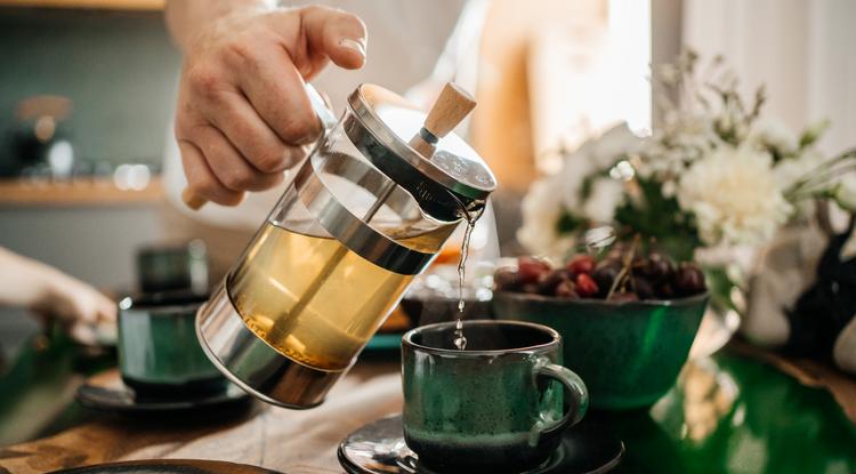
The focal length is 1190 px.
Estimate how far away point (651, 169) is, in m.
1.06
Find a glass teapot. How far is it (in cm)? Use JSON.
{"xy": [342, 244], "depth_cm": 71.3}
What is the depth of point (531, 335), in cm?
73.7
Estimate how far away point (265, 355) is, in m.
0.75
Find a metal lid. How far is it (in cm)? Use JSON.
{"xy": [411, 165], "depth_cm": 68.0}
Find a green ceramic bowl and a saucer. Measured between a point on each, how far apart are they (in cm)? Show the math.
Green ceramic bowl: at (614, 342), depth ≈ 81.2 cm
Saucer: at (130, 402), depth ≈ 85.8 cm
Difference across the image ≈ 34.5 cm
Depth difference = 85.8 - 81.2 = 4.6 cm
Distance = sqrt(difference across the image^2 + depth difference^2) = sqrt(34.5^2 + 4.6^2) = 34.8 cm
